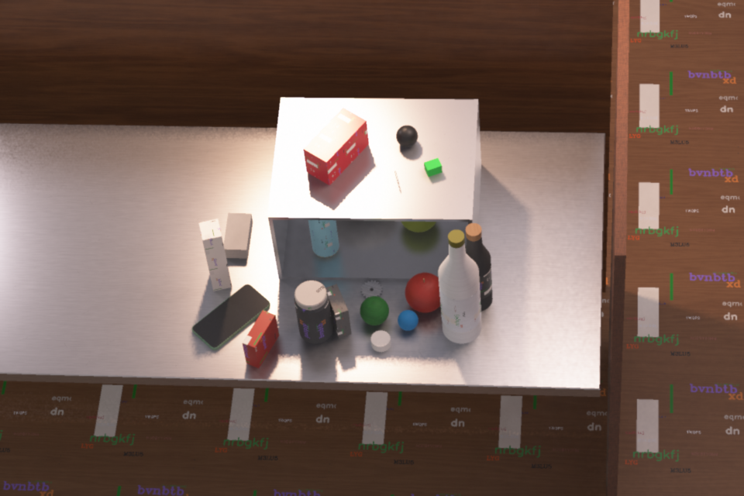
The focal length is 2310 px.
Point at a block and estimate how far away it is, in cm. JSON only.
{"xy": [432, 167], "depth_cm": 441.7}
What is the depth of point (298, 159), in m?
4.478
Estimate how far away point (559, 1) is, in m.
4.632
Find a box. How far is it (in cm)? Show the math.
Location: (260, 339)
Edge pixels: (246, 362), (275, 315)
Span in the image = √((275 − 246)² + (362 − 315)²) = 55 px
True span ≈ 10.6 cm
Depth = focal length × true span / span in the image = 2310 × 10.6 / 55 = 445.2 cm
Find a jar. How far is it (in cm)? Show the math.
Location: (313, 311)
Edge pixels: (296, 314), (330, 309)
Span in the image = √((330 − 296)² + (314 − 309)²) = 34 px
True span ≈ 6.5 cm
Depth = focal length × true span / span in the image = 2310 × 6.5 / 34 = 441.6 cm
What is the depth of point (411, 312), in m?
4.458
